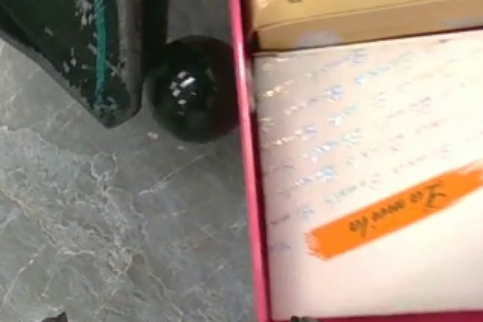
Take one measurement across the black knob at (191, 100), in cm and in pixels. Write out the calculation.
Real size ≈ 3.1 cm
Opposite edges: (187, 36), (195, 141)
Apparent size = √((195 - 187)² + (141 - 36)²) = 105 px
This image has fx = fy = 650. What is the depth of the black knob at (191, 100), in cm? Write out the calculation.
Distance from the camera = focal length × real size / apparent size = 650 × 3.1 / 105 = 19.2 cm
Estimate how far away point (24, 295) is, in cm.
25.0
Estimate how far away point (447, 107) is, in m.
0.192
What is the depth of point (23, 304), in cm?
25.0
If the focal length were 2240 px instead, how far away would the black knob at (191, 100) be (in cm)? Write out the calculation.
Distance from the camera = focal length × real size / apparent size = 2240 × 3.1 / 105 = 66.1 cm
